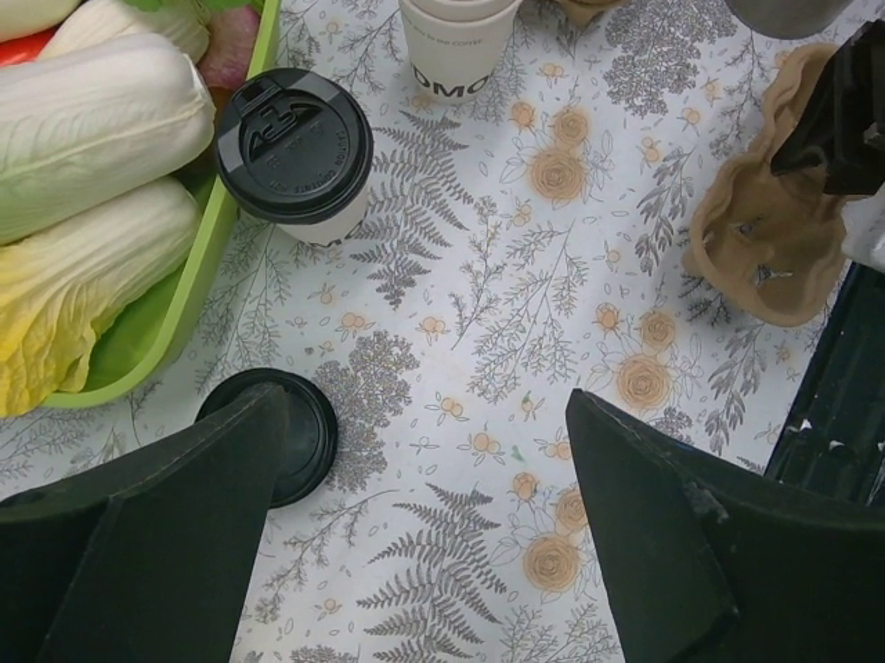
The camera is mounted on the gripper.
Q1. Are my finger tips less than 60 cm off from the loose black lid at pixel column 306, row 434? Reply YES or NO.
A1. YES

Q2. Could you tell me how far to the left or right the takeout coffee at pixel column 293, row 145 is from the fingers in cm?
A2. Left: 8 cm

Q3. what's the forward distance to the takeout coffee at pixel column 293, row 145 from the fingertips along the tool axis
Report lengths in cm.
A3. 19 cm

